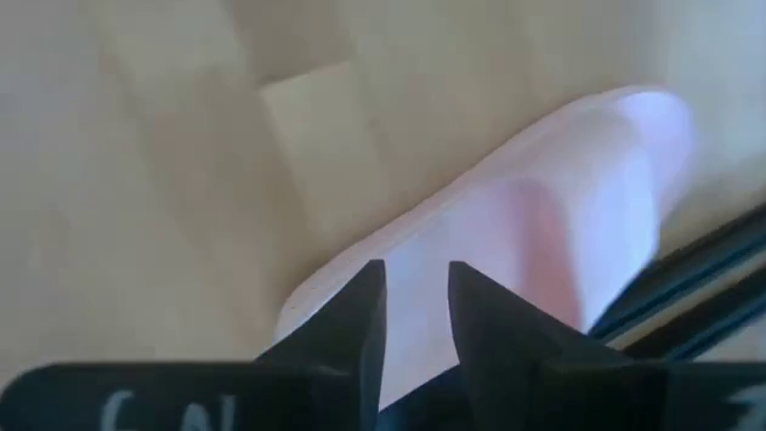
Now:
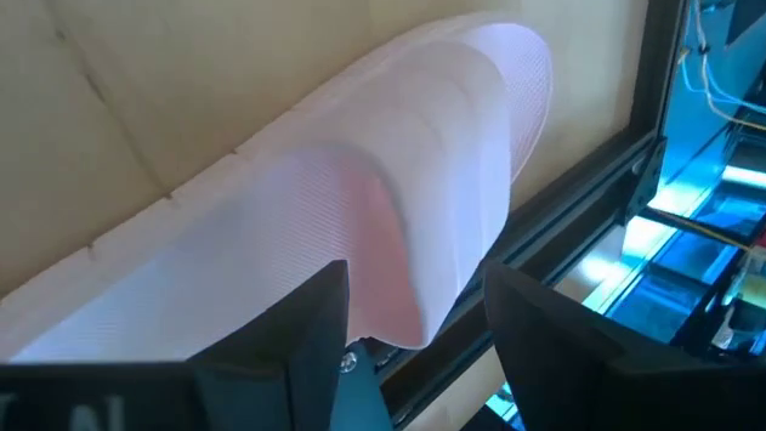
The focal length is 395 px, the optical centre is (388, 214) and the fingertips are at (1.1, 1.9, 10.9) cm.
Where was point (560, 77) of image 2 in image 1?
[709, 137]
